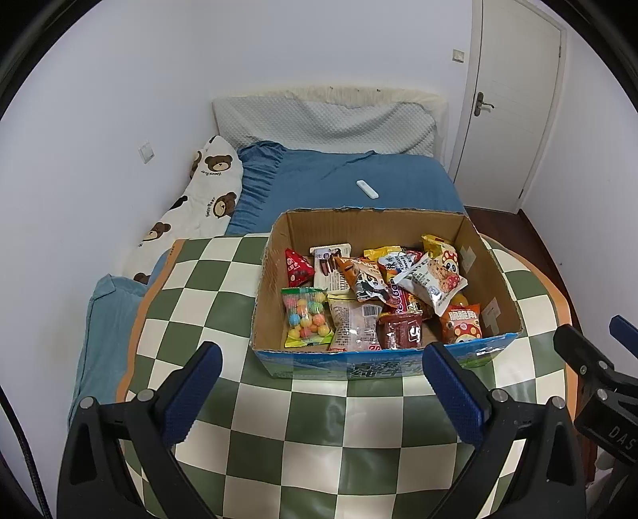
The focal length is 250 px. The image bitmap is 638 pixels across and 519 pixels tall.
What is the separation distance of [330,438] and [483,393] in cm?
27.5

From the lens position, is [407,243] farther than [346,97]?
No

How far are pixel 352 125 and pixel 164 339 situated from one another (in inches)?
58.12

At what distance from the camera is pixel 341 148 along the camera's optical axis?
56.04 inches

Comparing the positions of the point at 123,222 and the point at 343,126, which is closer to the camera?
the point at 123,222

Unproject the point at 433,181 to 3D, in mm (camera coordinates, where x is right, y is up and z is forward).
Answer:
(632, 502, 1206)

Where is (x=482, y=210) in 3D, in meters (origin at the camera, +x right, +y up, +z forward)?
(1.424, 0.533, 1.775)

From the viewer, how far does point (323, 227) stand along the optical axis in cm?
41.6

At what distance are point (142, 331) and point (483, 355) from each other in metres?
0.556

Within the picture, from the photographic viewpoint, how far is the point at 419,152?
4.607ft

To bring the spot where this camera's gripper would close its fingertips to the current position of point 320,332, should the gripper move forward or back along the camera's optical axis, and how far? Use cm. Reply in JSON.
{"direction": "forward", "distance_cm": 21.0}

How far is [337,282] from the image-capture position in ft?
1.244

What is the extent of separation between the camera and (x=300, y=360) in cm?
25.0

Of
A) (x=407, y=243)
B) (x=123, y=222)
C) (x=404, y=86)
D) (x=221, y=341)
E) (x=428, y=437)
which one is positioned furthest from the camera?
(x=404, y=86)

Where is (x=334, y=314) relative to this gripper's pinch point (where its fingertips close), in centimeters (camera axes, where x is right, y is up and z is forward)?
(1.9, -2.6, 21.0)

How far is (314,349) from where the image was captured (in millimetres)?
337

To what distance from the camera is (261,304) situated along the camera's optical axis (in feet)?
0.954

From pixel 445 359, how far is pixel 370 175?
4.282ft

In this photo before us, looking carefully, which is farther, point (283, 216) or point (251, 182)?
point (251, 182)

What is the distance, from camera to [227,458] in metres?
0.245

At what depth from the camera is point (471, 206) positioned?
1790 millimetres

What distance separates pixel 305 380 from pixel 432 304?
0.669ft

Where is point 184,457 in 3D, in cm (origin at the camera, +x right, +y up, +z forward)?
(-19.5, -26.7, 23.4)

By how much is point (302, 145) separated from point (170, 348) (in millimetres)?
1457

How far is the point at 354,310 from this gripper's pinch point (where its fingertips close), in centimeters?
21.1

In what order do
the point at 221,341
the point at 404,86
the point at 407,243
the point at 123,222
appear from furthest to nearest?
the point at 404,86
the point at 123,222
the point at 407,243
the point at 221,341

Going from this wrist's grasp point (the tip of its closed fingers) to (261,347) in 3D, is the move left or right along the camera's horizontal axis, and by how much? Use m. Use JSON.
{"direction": "left", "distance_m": 0.066}
